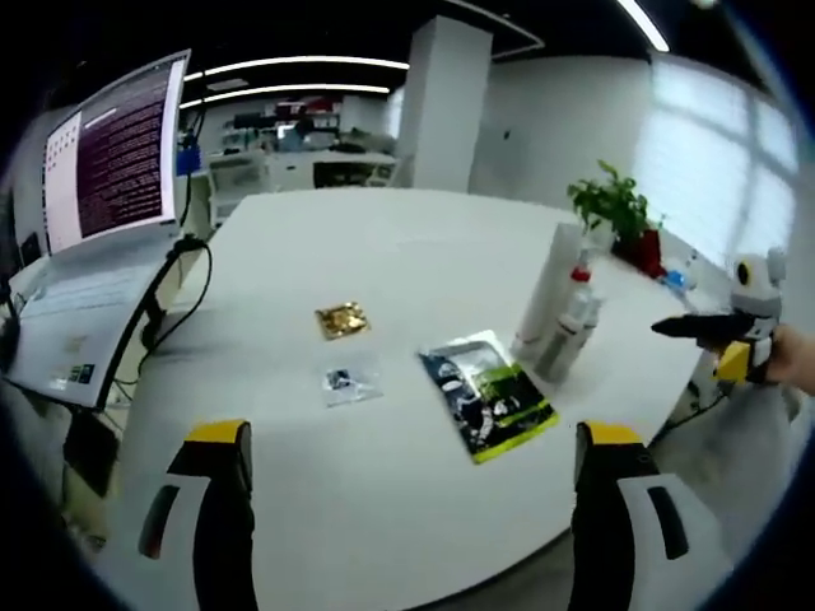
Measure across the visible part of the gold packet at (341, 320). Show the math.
Physical size ≈ 6.2 cm
Edge pixels: (319, 326), (363, 315)
Size in the image = √((363 − 319)² + (326 − 315)²) = 45 px
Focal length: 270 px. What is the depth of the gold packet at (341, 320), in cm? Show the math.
Distance = focal length × physical size ÷ size in the image = 270 × 6.2 ÷ 45 = 37.2 cm
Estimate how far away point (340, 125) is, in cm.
454.6
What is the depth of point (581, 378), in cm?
31.8
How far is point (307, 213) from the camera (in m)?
0.731
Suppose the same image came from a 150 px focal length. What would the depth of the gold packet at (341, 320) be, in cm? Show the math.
Distance = focal length × physical size ÷ size in the image = 150 × 6.2 ÷ 45 = 20.7 cm
